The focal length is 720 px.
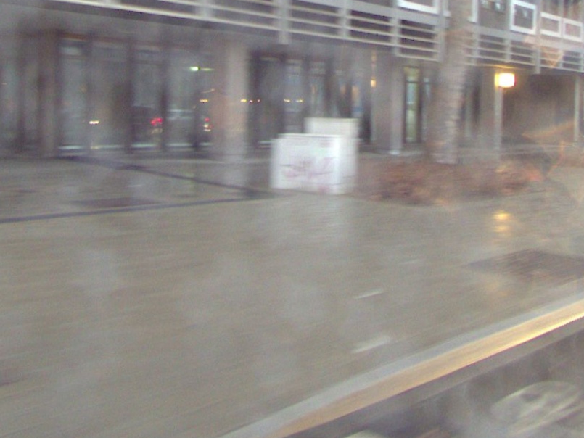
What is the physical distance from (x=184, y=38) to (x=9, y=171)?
770cm

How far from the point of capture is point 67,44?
1987 centimetres

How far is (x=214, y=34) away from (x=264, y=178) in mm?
5179

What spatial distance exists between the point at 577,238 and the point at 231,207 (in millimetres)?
4389

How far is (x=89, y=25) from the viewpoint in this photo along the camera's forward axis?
53.5 feet

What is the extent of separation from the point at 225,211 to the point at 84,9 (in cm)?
629

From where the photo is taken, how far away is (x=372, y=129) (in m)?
27.1

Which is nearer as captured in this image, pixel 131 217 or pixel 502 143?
pixel 131 217

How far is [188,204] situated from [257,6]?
7.17 metres

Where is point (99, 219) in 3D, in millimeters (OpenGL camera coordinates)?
(-2370, -15, -8746)

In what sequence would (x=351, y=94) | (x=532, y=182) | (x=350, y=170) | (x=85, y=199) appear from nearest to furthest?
1. (x=85, y=199)
2. (x=350, y=170)
3. (x=532, y=182)
4. (x=351, y=94)

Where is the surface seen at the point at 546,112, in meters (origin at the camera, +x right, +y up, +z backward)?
(12.08, 4.95, -35.31)

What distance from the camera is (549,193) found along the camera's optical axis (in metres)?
14.1

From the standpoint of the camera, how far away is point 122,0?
1430cm

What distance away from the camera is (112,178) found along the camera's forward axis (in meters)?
13.1

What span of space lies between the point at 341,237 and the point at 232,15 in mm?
8710

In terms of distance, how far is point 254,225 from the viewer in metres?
8.77

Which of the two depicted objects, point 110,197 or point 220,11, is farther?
point 220,11

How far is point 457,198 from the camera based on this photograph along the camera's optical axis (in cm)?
1268

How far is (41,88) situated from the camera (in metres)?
16.8

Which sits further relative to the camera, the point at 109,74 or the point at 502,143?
the point at 109,74

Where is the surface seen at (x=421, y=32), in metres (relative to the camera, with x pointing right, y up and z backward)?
(4.19, 5.82, -23.30)

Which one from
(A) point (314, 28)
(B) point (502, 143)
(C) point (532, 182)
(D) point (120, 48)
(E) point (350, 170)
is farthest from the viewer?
(B) point (502, 143)
